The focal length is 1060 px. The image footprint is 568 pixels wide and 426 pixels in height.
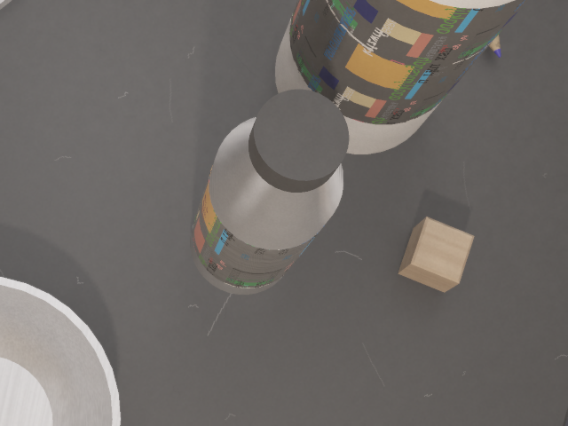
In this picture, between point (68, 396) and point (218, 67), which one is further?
point (218, 67)

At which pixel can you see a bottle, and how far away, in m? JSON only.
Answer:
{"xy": [270, 192], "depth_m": 0.341}

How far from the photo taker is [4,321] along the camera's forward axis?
1.384ft

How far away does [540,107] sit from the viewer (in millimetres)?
505

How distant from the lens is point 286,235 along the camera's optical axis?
0.360m

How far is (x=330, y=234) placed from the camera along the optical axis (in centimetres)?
47.0

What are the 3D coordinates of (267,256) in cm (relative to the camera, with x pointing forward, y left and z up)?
(38.6, 0.6, -1.6)

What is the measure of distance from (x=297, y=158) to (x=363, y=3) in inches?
2.78

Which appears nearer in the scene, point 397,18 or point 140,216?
point 397,18

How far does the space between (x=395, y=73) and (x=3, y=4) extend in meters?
0.189

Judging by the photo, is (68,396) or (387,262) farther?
(387,262)

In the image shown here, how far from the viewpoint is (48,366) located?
426 millimetres

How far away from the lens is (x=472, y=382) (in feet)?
1.521

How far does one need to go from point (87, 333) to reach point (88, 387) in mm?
25

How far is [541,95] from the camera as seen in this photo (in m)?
0.507

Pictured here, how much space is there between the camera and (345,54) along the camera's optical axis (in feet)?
1.304

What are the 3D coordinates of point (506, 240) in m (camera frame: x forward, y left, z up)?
(0.484, -0.102, -0.012)

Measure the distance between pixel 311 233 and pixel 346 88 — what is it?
0.258 feet
